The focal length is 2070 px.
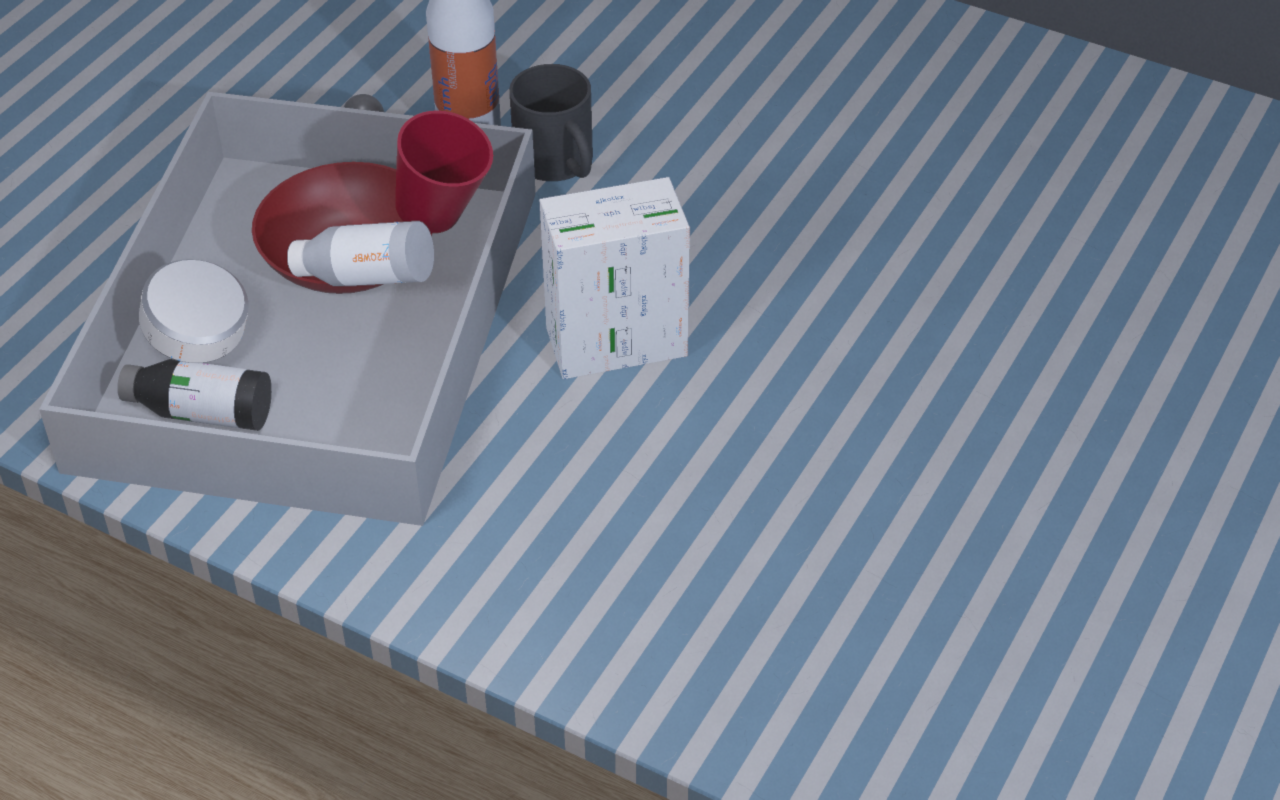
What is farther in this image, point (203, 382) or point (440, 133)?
point (440, 133)

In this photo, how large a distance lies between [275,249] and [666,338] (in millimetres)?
359

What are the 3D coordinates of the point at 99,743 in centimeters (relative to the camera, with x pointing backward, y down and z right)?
(-240.6, 39.8, -62.7)

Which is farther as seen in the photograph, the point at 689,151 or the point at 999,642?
the point at 689,151

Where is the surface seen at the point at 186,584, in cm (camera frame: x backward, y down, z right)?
(-256.6, 22.8, -56.1)

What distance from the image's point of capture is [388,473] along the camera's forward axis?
1.580 m

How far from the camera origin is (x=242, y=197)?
6.177ft

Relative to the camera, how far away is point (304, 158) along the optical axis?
190.3cm

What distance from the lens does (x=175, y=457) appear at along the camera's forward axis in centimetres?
161.5

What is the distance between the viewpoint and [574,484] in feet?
5.405

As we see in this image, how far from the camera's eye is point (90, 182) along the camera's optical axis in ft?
6.242

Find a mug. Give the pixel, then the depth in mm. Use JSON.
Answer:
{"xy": [555, 119], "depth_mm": 1848}

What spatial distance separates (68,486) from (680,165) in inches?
24.72

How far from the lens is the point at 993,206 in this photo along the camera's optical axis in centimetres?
187.4

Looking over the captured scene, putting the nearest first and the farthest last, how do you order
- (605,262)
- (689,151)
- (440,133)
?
(605,262), (440,133), (689,151)

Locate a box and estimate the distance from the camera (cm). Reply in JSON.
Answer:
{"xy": [615, 277], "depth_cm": 165.8}

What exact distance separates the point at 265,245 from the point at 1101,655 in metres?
0.785

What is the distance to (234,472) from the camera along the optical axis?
5.297ft

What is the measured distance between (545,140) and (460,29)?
12.4cm
